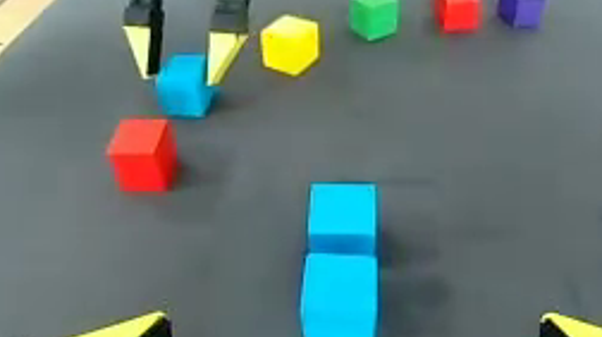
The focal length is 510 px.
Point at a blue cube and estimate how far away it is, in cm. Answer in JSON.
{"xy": [340, 288], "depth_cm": 19.7}
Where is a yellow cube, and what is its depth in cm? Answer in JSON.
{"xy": [292, 41], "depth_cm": 34.8}
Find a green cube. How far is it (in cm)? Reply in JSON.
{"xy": [371, 8], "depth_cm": 38.9}
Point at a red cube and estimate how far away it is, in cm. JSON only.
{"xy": [144, 151], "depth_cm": 25.4}
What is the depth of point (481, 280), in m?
0.236
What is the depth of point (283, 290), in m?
0.229
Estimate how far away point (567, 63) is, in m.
0.391
